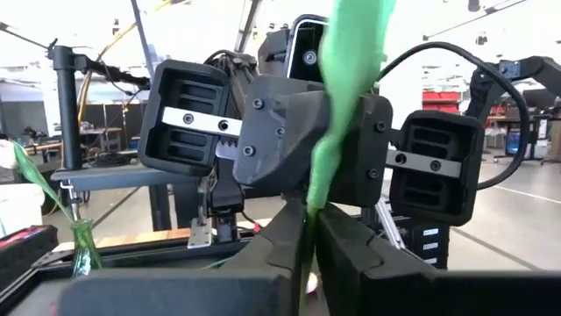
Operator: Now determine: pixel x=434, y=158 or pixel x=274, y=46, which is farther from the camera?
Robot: pixel x=274, y=46
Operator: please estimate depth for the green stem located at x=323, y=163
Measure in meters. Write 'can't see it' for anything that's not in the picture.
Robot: around 0.093 m
